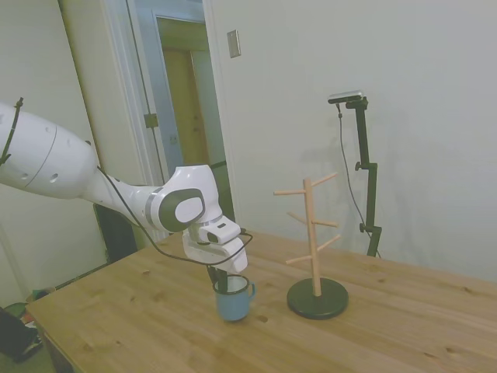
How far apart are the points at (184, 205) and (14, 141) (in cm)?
29.5
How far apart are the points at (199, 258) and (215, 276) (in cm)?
6.0
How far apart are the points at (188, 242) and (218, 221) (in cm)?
13.4
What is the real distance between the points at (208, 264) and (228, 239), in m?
0.134
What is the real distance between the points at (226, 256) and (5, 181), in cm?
42.3
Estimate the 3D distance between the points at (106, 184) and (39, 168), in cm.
19.0
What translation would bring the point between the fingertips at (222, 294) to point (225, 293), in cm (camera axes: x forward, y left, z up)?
-0.5, -0.8, 0.4
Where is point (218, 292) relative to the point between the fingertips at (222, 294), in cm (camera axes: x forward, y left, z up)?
-0.9, 0.9, 0.7
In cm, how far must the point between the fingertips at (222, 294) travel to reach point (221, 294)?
1.7
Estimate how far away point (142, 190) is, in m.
0.669
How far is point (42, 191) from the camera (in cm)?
44.9
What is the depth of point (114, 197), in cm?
63.0
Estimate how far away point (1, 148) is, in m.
0.392
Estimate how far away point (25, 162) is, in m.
0.411
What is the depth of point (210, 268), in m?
0.764
